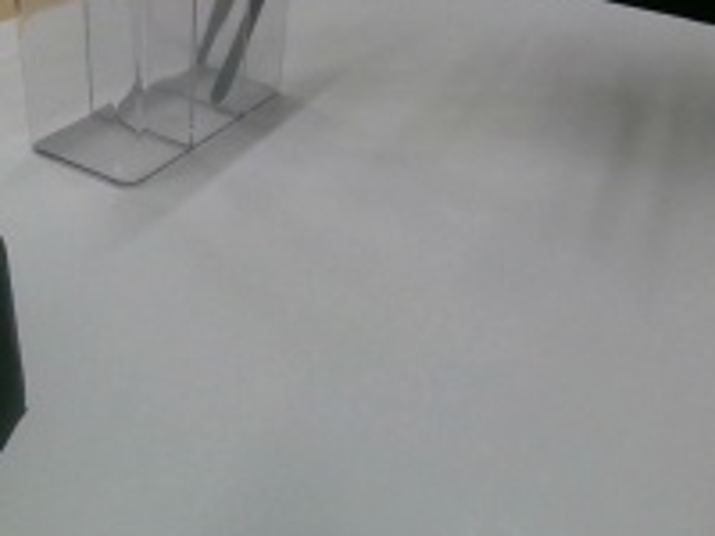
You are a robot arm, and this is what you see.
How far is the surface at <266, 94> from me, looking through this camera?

0.395 m

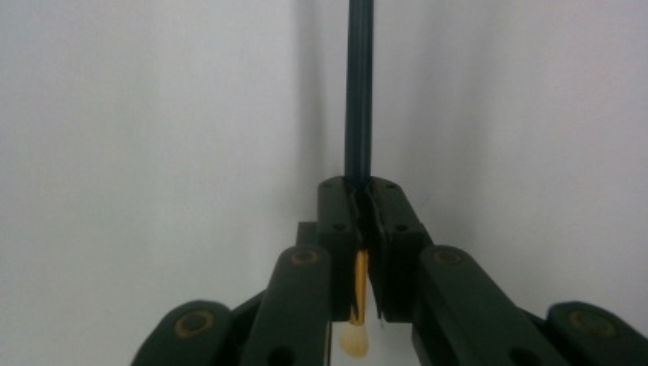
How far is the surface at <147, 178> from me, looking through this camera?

0.117 m

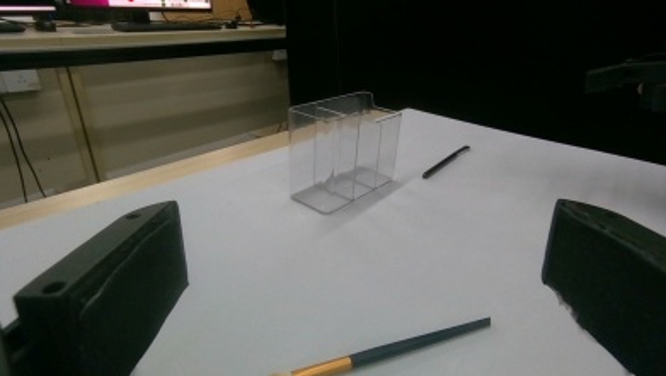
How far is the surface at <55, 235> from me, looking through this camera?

0.327 m

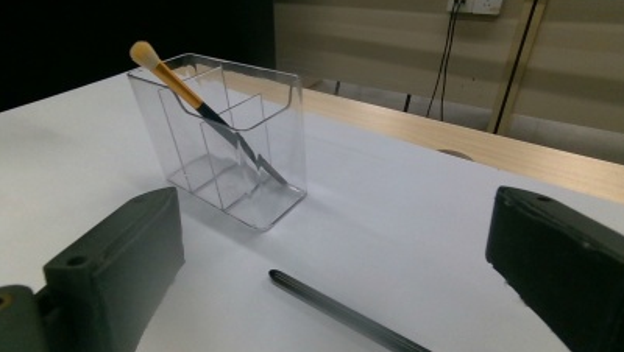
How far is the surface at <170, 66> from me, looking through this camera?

0.278 m

